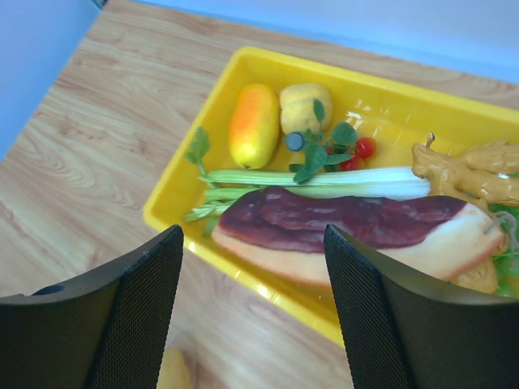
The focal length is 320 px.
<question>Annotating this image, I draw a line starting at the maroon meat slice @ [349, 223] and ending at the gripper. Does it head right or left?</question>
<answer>Left</answer>
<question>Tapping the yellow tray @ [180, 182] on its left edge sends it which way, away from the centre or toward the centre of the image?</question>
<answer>Toward the centre</answer>
